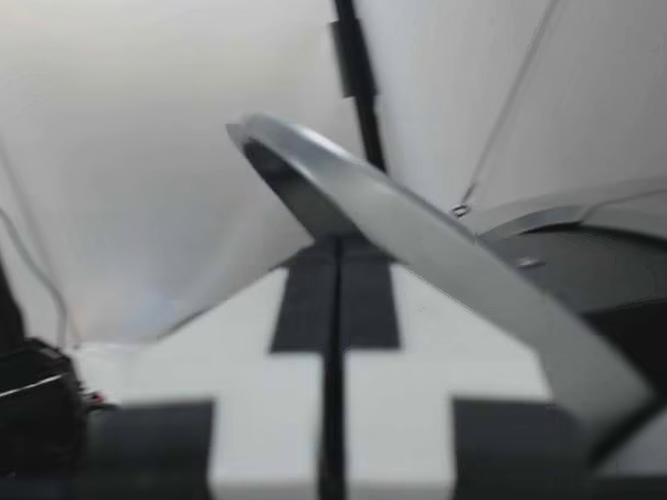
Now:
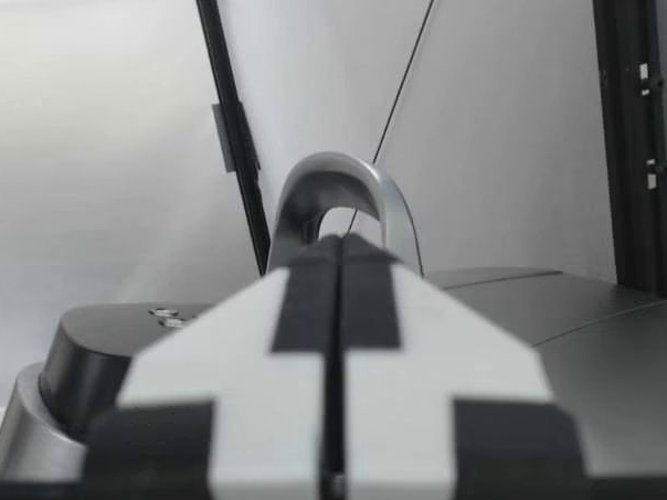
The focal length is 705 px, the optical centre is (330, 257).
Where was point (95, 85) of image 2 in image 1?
[204, 8]
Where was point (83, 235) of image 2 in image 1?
[193, 170]
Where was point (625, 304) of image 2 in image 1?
out of view
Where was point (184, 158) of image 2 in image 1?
[298, 85]
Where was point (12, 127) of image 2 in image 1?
[121, 57]
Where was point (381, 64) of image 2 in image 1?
out of view
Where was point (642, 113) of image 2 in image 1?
out of view
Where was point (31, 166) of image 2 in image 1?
[140, 98]
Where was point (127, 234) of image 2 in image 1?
[238, 169]
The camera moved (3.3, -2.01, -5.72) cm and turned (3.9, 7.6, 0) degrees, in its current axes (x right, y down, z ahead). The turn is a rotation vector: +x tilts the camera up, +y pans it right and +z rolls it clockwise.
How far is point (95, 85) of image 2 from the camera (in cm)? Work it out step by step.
Same point in image 1: (204, 8)
Lens distortion: small
Corrected for the turn = (204, 8) rotated by (-3.9, -7.6, 0) degrees = (108, 54)
Disparity in y = 54 − 85 = -31 px
Pixels from centre = 54 − 257 = -203 px
Depth = (focal length × move down − pixels from centre × move ahead) / disparity = (705 × (-2.01) − (-203) × (-5.72)) / (-31) = (-1417.05 − 1161.16) / (-31) = -2578.21 / (-31) = 83.2 cm
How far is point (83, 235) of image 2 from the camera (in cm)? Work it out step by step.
Same point in image 1: (193, 170)
Lens distortion: small
Corrected for the turn = (193, 170) rotated by (-3.9, -7.6, 0) degrees = (94, 216)
Disparity in y = 216 − 235 = -19 px
Pixels from centre = 216 − 257 = -41 px
Depth = (focal length × move down − pixels from centre × move ahead) / disparity = (705 × (-2.01) − (-41) × (-5.72)) / (-19) = (-1417.05 − 234.52) / (-19) = -1651.57 / (-19) = 86.9 cm
